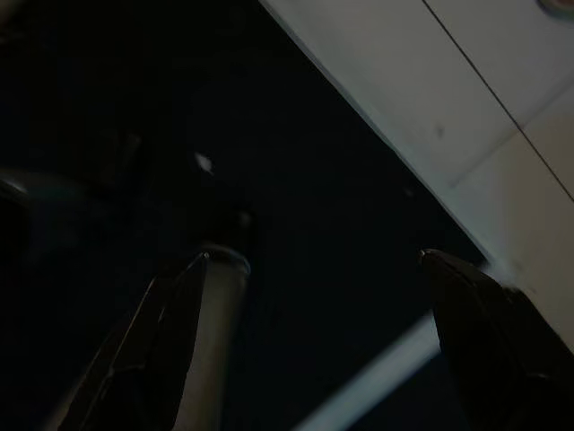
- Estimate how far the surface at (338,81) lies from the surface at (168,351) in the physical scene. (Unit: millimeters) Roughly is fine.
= 580
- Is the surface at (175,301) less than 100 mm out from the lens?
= yes
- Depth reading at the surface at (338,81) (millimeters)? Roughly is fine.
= 591
